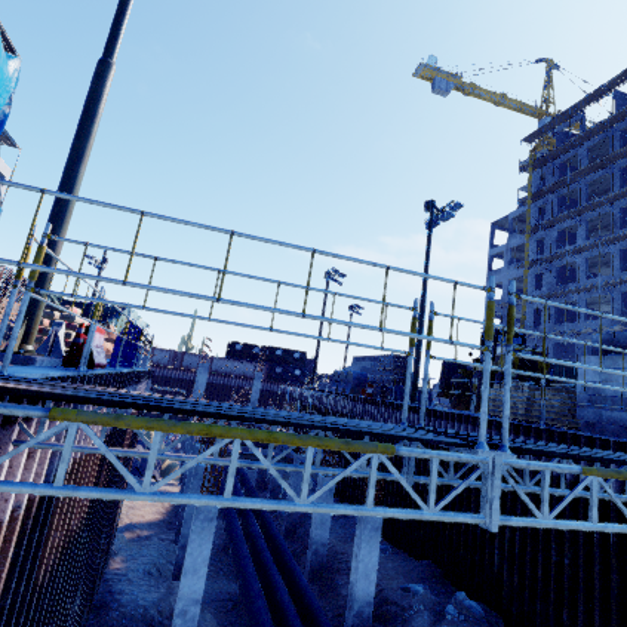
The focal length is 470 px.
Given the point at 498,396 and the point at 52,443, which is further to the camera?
the point at 498,396

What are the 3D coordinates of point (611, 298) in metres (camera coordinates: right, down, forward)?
(26.69, -1.38, 40.56)

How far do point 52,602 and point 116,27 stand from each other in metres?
10.4

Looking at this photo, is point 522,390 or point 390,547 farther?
point 390,547

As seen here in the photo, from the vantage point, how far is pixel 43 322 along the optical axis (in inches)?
461

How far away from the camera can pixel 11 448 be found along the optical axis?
4.32m

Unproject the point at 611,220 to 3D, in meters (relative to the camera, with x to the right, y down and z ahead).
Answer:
(27.80, -8.71, 41.55)

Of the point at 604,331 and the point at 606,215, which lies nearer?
the point at 604,331

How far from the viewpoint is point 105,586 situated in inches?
685

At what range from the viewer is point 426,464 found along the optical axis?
2100 centimetres

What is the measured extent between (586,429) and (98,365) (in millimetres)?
12867

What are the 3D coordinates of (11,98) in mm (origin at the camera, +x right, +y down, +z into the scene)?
(-16729, -12067, 26625)

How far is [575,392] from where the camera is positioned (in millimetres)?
15541

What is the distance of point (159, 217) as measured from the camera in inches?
132

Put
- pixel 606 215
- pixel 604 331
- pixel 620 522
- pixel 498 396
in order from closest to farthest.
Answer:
pixel 620 522, pixel 498 396, pixel 604 331, pixel 606 215

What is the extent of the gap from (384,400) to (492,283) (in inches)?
904

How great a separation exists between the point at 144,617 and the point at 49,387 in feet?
51.0

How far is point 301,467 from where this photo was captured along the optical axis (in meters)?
4.86

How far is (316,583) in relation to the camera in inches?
764

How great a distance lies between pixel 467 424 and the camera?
60.3 feet

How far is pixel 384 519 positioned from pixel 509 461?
22.1 metres

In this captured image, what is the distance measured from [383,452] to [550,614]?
1322 centimetres

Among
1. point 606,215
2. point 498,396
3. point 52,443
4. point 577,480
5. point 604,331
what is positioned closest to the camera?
point 52,443
